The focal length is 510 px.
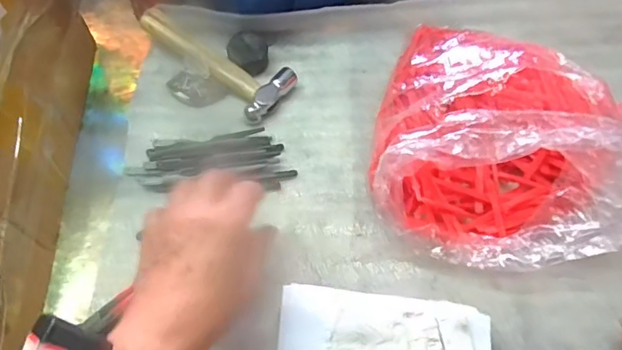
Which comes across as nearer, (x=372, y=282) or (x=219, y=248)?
(x=219, y=248)

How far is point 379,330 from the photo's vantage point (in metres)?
0.345

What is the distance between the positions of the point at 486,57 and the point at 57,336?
0.348 meters

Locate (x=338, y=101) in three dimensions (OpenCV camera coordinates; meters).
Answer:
(0.023, -0.067, 0.476)

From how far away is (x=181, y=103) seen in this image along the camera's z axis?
0.463 metres

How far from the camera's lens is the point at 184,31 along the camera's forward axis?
474 mm

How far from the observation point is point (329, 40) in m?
0.498

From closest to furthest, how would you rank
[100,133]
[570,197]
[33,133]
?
[33,133] < [570,197] < [100,133]

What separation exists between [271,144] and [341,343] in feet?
0.582

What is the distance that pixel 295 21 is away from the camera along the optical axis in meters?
0.500

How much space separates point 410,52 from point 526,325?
23.9 centimetres

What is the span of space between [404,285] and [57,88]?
31.5 cm

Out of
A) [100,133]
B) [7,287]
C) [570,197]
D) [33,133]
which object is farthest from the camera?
[100,133]

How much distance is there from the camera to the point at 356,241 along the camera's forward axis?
0.414 meters

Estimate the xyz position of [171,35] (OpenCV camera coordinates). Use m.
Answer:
(-0.132, -0.131, 0.468)

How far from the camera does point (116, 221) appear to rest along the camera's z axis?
1.325 ft

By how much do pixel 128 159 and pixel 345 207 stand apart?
0.190 metres

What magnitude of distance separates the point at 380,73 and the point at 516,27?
0.147m

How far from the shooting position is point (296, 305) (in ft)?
1.141

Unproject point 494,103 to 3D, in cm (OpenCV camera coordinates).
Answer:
(14.2, -5.7, 42.7)

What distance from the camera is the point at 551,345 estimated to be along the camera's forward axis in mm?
391

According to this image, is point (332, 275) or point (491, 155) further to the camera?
point (332, 275)
